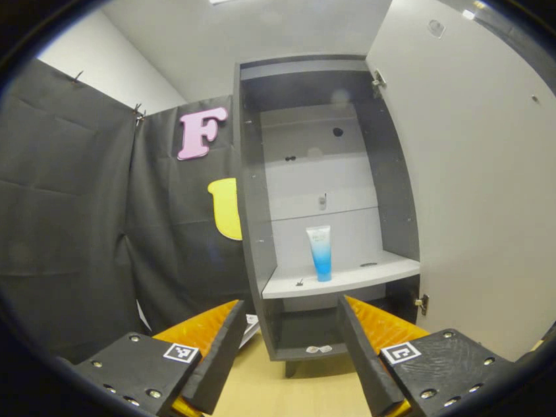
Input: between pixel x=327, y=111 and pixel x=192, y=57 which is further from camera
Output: pixel x=192, y=57
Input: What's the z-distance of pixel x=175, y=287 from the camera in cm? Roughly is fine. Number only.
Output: 95
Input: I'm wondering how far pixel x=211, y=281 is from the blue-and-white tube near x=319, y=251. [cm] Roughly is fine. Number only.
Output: 71
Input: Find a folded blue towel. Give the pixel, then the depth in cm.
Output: Not in the image
